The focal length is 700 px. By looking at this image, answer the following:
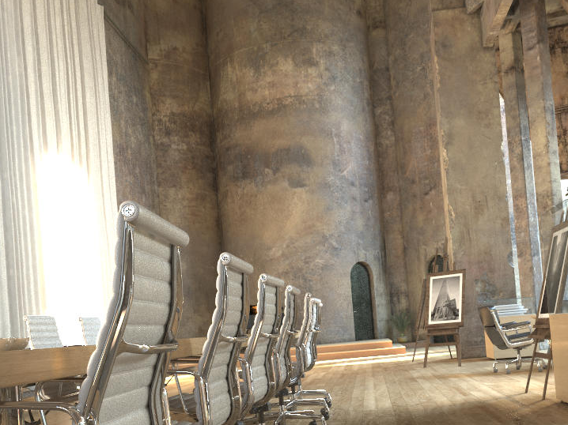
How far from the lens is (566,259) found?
48672 millimetres

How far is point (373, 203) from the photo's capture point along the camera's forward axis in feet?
68.6

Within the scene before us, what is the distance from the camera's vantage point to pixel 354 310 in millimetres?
19837

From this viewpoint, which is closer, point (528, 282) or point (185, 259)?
point (528, 282)

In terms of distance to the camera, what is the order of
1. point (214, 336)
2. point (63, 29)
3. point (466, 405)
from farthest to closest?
point (63, 29) → point (466, 405) → point (214, 336)

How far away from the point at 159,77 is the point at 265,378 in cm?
1889

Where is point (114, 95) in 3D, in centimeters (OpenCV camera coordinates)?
(-415, -281, 1787)

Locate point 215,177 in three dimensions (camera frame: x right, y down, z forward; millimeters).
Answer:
(-2118, -1059, 22124)

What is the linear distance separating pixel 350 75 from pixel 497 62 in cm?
639

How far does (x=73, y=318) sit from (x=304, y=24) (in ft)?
37.5

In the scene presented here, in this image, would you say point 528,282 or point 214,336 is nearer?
point 214,336

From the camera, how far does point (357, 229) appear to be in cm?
2016

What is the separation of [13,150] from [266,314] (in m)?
9.84

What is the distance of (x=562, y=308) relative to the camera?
45.1 metres

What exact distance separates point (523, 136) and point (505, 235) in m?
2.36

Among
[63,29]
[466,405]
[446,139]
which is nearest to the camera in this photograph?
[466,405]

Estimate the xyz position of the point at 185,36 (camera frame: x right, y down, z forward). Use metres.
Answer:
(-2.95, -5.22, 22.12)

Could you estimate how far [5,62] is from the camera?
12.1m

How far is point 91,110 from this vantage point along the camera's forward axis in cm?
1566

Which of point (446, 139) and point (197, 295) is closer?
point (446, 139)

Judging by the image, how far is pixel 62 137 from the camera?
1381 centimetres

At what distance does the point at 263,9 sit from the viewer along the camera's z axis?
68.6 ft

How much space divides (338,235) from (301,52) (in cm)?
527
